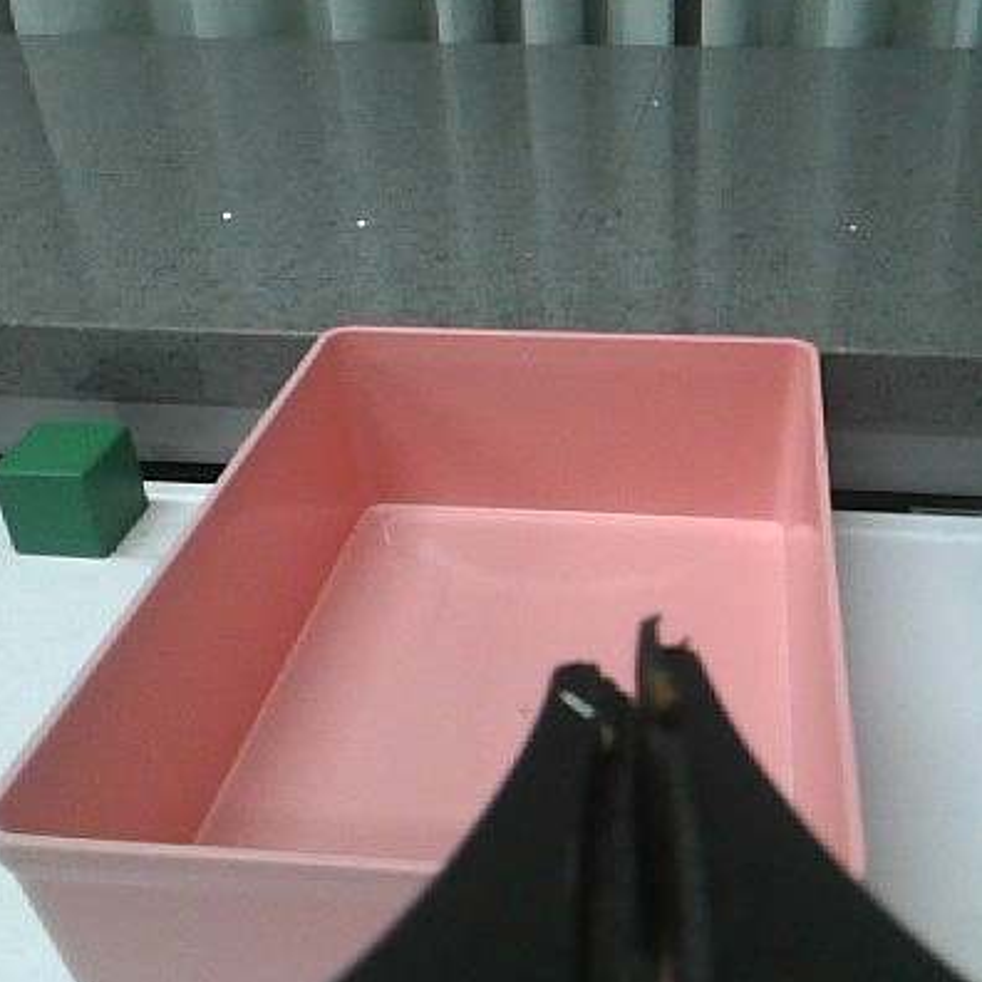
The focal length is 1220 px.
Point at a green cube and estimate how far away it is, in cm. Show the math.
Position in the image: (73, 497)
Edges: (69, 422), (69, 554)
Apparent size = 554 - 422 = 132 px
Real size: about 6.6 cm
Distance from the camera = focal length * real size / apparent size = 1220 * 6.6 / 132 = 61.0 cm
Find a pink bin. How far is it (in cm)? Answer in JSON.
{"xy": [457, 514], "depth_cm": 63.0}
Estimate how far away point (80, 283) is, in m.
0.665
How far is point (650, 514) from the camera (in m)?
0.625
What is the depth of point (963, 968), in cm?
40.7
